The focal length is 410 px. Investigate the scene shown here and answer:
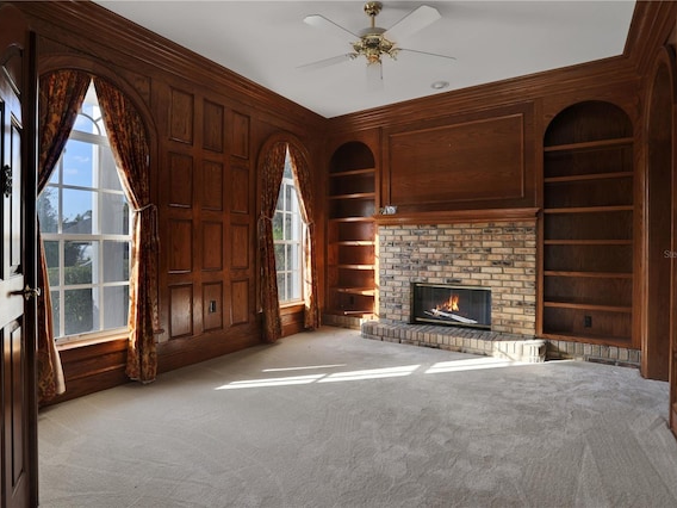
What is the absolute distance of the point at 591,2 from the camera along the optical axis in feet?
10.4

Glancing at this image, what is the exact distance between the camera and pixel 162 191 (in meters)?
3.84

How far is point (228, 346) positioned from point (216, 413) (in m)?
1.66

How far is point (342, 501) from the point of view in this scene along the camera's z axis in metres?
1.94

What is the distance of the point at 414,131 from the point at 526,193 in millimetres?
1635

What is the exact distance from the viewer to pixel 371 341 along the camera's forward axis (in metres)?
5.24

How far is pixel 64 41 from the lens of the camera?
10.0 feet

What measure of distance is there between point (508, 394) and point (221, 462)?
2341mm

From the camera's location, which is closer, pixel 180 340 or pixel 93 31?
pixel 93 31

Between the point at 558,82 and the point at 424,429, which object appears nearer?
the point at 424,429

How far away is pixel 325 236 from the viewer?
20.4 feet

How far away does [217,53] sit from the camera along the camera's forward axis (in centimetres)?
389

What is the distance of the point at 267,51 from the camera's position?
3861 millimetres

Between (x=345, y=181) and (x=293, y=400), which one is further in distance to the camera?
(x=345, y=181)

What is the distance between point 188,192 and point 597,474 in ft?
12.7

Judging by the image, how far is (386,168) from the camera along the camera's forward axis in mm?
5743

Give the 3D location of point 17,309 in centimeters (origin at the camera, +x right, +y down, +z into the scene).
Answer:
(-128, 22, 160)

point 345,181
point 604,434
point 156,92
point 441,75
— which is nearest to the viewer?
point 604,434

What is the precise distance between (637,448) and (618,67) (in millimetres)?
3643

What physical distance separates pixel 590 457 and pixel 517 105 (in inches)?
151

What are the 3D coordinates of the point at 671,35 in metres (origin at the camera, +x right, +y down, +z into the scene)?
(2.32, -1.52, 2.95)

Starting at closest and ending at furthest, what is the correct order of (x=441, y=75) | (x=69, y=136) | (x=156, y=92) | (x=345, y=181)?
(x=69, y=136) → (x=156, y=92) → (x=441, y=75) → (x=345, y=181)

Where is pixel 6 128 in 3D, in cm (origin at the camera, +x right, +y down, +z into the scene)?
(-124, -47, 150)
